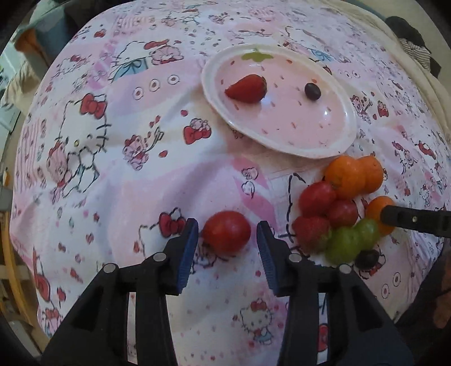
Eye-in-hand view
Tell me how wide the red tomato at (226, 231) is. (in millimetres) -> 30 mm
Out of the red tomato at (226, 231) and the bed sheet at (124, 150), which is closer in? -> the red tomato
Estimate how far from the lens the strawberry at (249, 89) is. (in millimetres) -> 168 mm
